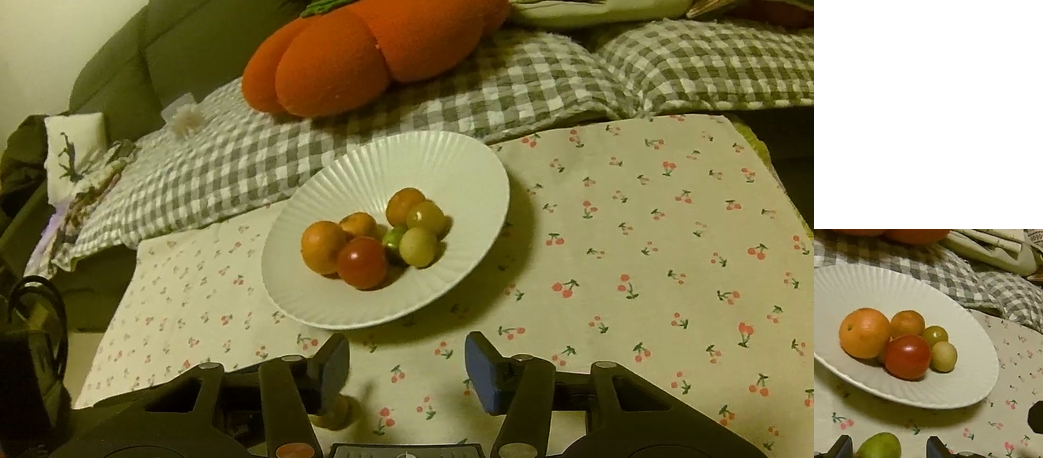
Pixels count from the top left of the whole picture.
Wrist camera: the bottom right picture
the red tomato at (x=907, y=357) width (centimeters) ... 3.9
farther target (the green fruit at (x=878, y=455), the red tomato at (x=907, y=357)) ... red tomato
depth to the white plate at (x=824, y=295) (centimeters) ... 25.7
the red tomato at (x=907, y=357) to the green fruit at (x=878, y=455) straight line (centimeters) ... 8.4
